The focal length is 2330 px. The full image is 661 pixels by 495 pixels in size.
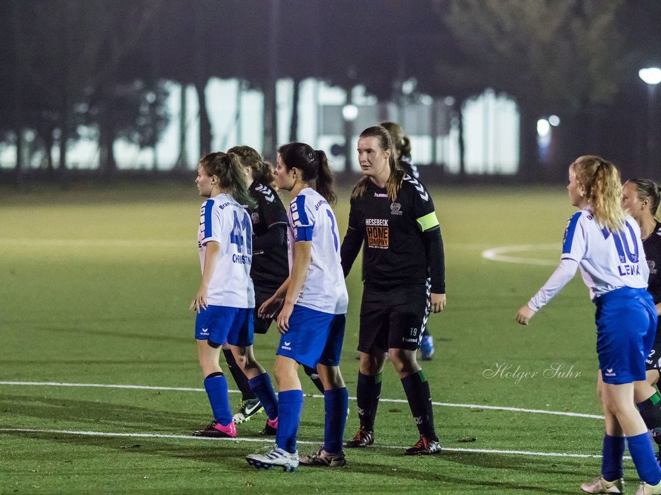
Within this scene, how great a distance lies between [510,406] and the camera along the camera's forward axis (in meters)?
16.2

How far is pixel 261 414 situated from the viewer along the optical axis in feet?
51.7

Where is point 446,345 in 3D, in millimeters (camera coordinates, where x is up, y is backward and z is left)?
(-933, -22228, -1107)

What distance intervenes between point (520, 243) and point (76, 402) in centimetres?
2985

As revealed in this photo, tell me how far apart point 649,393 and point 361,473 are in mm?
1596

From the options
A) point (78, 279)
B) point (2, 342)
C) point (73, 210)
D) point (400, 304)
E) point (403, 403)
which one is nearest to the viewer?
point (400, 304)

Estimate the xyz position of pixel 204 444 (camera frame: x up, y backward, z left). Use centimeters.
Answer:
(-115, -1367, 74)

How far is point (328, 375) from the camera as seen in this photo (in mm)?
12696

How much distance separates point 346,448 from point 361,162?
5.51ft

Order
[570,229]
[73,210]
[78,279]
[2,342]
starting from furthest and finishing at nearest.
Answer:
[73,210], [78,279], [2,342], [570,229]

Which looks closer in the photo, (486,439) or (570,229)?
(570,229)

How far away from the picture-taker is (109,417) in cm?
1537

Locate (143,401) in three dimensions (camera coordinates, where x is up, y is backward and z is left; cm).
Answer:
(-109, -1649, 133)

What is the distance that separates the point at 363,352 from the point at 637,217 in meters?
2.04

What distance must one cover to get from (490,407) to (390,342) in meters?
3.02

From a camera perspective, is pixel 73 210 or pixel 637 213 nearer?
pixel 637 213

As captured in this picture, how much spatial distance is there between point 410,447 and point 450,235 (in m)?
36.4

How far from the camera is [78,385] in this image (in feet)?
58.3

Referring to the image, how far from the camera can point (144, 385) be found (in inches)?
705

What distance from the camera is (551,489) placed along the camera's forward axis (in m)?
11.6

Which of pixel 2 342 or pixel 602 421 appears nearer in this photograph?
pixel 602 421

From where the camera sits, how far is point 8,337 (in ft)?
75.0

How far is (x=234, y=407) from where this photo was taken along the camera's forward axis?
16.0 metres
